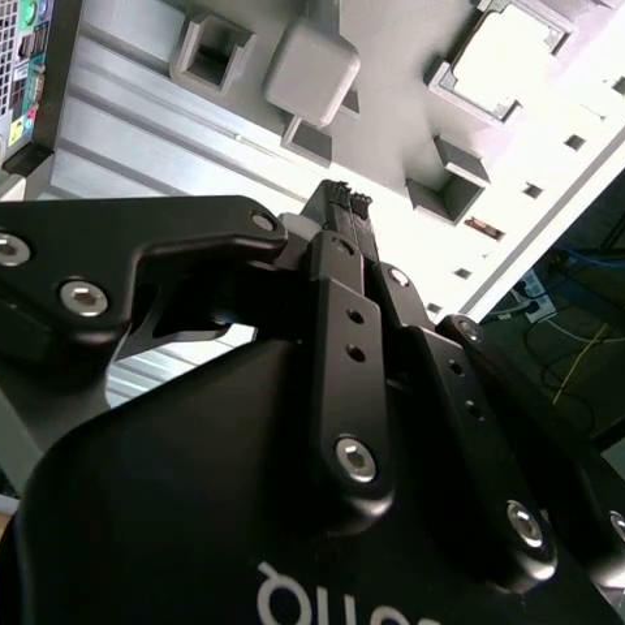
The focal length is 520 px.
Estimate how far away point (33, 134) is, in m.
0.33
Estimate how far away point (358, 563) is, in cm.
6.6
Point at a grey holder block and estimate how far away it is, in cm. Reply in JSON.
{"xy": [210, 59], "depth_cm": 29.8}
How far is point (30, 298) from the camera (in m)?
0.07
